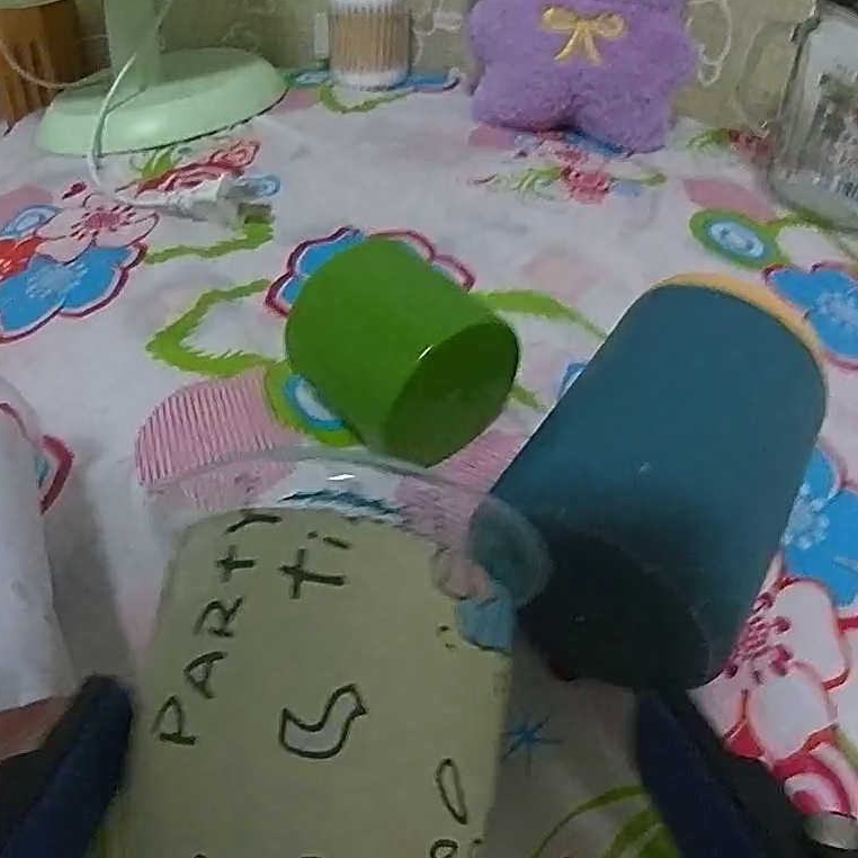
<question>Looking at the green cup at column 401, row 363, how wide is it? No need to be exact. Reply in plain English.</question>
<answer>Looks like 0.07 m.</answer>
<question>What is the true 3D distance from the green cup at column 401, row 363 to the dark teal cup at column 671, row 498? No need to be exact. Reply in plain English.</question>
<answer>My estimate is 0.07 m.</answer>
<question>Let me know the depth of the dark teal cup at column 671, row 498. No need to be exact. Reply in plain English.</question>
<answer>That's 0.13 m.</answer>
